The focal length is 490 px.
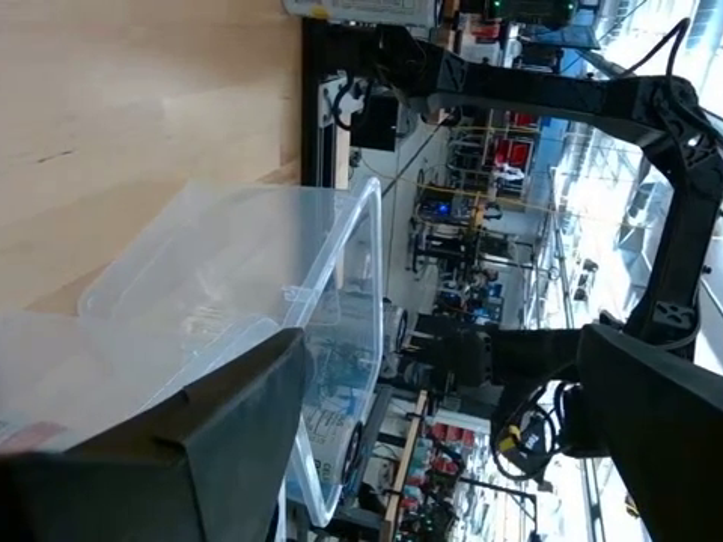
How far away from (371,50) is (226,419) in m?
0.53

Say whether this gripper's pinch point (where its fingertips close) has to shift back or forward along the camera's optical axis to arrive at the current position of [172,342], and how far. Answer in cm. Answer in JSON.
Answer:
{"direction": "forward", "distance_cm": 11.2}

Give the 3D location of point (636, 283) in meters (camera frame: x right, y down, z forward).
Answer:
(2.591, 0.121, 4.453)

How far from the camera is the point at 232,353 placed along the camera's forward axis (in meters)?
0.19

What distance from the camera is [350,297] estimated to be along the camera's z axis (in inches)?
16.69

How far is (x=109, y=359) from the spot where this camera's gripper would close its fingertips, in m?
0.19

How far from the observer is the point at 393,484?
10.367 ft

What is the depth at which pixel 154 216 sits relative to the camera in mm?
362

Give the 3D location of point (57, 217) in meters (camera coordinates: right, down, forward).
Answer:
(-0.171, -0.030, 0.284)

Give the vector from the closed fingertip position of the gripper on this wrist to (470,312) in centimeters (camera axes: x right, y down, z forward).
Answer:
(111.1, 40.7, 488.4)

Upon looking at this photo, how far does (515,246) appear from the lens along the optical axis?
5.02m

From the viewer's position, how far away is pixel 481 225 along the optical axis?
16.350 feet

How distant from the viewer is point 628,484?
0.09 metres

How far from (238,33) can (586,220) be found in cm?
502.0

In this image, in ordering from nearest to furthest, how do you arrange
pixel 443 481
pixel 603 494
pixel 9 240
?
pixel 9 240
pixel 443 481
pixel 603 494

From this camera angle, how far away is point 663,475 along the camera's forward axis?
7.6 centimetres

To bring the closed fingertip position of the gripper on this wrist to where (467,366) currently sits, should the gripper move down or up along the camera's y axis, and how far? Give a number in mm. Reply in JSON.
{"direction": "down", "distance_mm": 81}

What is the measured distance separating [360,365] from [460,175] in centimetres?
491.2

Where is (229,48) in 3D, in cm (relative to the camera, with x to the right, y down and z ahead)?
(-11.0, -18.7, 41.6)

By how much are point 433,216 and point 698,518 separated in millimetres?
5063

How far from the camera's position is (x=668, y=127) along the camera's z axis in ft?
1.54

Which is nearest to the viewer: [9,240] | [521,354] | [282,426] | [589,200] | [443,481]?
[282,426]

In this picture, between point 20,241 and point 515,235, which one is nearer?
point 20,241

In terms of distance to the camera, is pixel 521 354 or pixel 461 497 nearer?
pixel 521 354

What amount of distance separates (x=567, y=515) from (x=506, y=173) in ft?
10.55

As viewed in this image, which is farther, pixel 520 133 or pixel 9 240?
pixel 520 133

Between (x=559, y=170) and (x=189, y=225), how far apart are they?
16.752 feet
